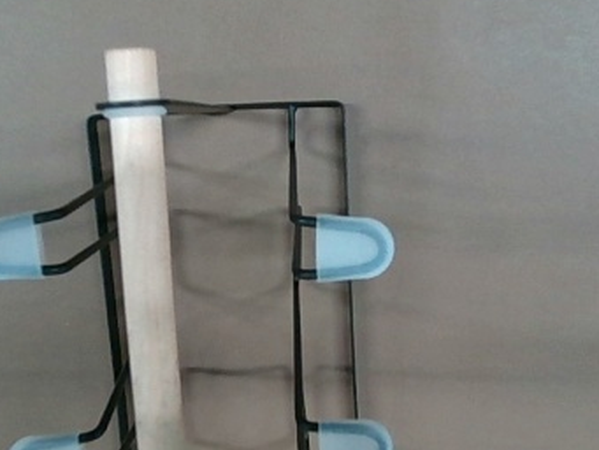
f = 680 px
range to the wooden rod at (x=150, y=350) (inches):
7.5
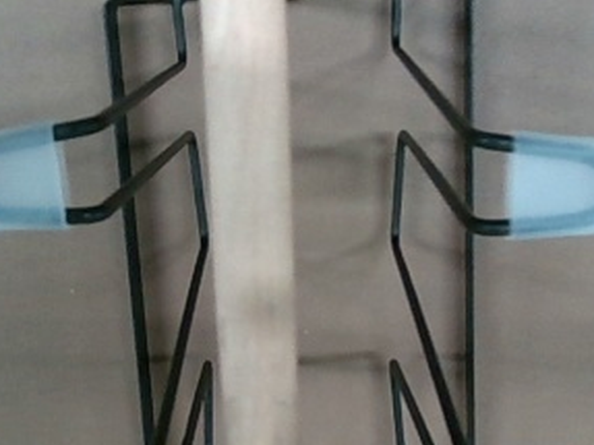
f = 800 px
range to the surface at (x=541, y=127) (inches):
11.7
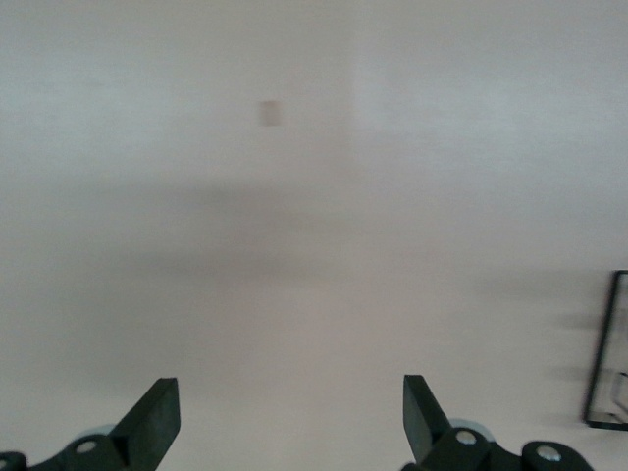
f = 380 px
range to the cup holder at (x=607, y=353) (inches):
20.0
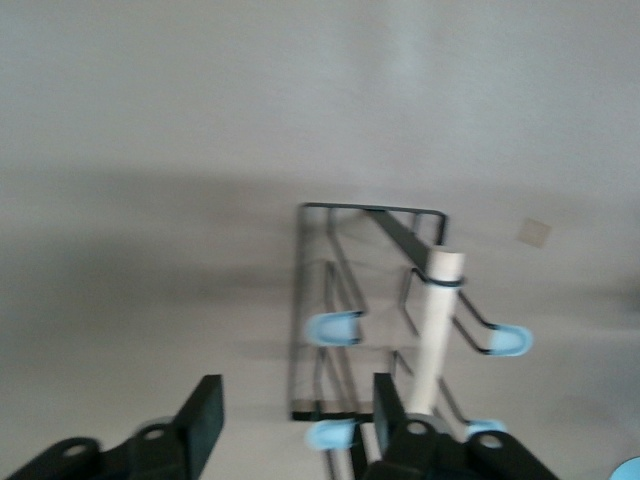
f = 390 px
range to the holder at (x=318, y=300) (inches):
14.9
